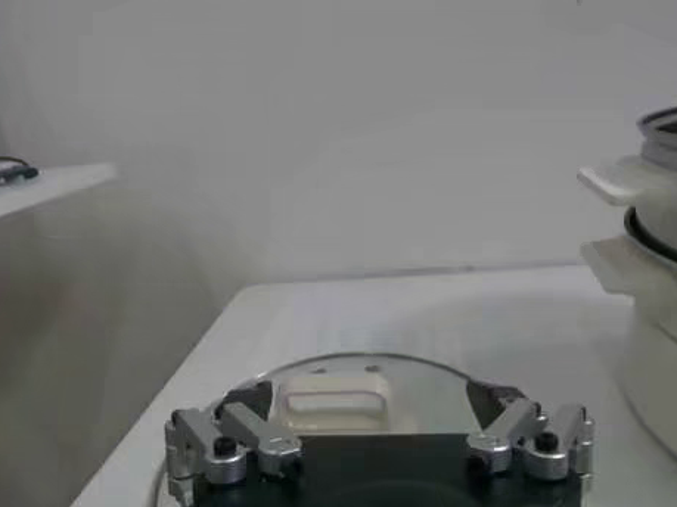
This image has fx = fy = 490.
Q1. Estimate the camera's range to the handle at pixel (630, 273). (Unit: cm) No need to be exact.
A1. About 31 cm.

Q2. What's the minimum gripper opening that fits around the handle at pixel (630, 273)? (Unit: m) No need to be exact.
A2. About 0.03 m.

